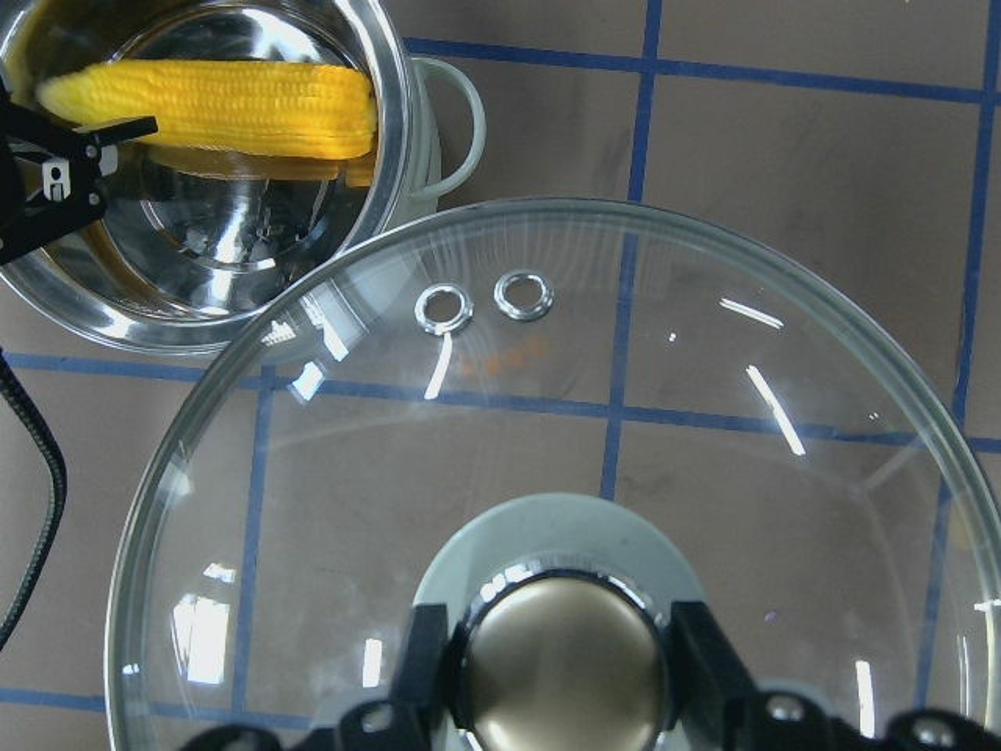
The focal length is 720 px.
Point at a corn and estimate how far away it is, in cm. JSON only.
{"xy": [261, 108], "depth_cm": 38.8}
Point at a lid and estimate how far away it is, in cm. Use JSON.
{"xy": [679, 410], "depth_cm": 47.1}
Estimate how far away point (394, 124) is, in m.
0.364
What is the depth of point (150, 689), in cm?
21.7
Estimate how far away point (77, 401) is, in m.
0.499
